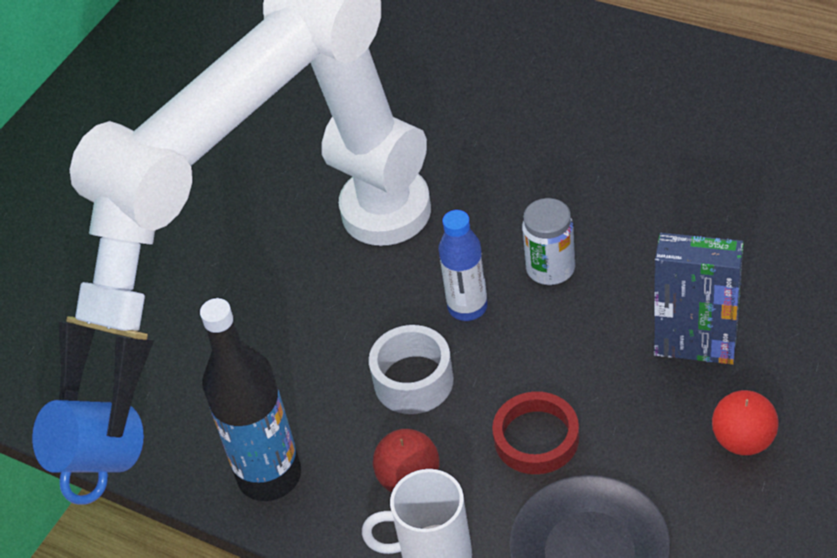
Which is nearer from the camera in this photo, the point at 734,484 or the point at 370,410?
the point at 734,484

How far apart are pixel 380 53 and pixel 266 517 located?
776mm

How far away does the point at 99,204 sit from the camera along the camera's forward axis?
1.707 m

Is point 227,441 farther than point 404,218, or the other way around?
point 404,218

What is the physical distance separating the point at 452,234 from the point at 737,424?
38.8 cm

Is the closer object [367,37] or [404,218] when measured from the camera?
[367,37]

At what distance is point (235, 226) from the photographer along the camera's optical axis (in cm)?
208.8

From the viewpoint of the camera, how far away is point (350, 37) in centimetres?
174.6

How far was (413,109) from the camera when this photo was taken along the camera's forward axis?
2194 millimetres

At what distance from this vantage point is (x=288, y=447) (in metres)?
1.765

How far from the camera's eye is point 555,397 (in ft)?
5.988

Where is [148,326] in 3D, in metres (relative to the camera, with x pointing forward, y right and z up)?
(1.993, -0.340, -0.060)

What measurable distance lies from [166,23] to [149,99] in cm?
16.4

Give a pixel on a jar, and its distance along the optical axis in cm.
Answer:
(548,241), 189.9 cm

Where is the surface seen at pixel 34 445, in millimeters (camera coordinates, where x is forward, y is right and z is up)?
(1720, -417, -181)

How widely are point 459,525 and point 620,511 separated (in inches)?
7.76

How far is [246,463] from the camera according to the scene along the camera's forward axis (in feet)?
5.733

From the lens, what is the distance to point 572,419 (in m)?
1.802
